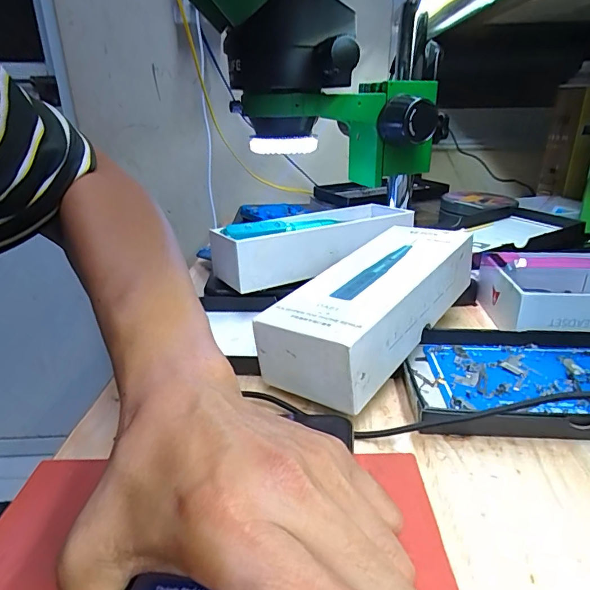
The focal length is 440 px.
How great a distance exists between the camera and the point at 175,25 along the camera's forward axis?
0.762 meters

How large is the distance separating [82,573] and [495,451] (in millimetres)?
205

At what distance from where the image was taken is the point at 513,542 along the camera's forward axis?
0.624 ft

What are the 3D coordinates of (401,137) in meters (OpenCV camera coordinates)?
(0.114, -0.168, 0.474)

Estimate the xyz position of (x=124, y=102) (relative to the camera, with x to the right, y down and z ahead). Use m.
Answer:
(-0.315, -0.356, 0.823)

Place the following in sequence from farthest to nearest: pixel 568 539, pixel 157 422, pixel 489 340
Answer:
pixel 489 340 → pixel 568 539 → pixel 157 422

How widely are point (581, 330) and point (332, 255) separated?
0.207 m

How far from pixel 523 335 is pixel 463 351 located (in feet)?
0.164

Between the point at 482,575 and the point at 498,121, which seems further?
the point at 498,121

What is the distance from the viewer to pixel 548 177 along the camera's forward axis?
0.678 metres

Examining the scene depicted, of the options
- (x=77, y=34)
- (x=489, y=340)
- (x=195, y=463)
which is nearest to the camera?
(x=195, y=463)

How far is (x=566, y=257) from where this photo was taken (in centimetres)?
39.2

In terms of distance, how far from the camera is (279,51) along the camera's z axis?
1.342ft

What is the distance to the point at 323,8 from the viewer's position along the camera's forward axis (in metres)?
0.400

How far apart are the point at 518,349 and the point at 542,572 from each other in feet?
0.585

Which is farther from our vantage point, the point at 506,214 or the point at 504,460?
the point at 506,214

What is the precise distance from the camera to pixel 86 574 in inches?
5.44

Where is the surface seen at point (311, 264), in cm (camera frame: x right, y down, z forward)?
(1.5, -2.7, 39.8)

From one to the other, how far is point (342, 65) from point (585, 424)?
14.04 inches

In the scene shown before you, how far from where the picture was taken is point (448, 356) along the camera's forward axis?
1.056ft

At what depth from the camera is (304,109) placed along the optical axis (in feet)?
1.458

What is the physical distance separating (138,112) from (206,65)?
15.4 centimetres

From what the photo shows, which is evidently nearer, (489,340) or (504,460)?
(504,460)
